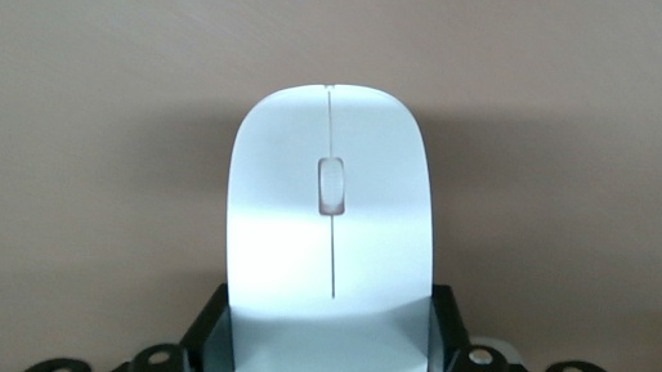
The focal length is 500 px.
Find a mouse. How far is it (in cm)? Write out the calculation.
Location: (330, 200)
Endpoints: (227, 254), (430, 254)
Span in pixels = 430 - 227 = 203 px
Physical span ≈ 5.8 cm
Depth = focal length · physical span / span in pixels = 500 · 5.8 / 203 = 14.3 cm
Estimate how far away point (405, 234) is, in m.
0.145
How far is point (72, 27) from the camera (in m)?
0.180
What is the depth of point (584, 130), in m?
0.207
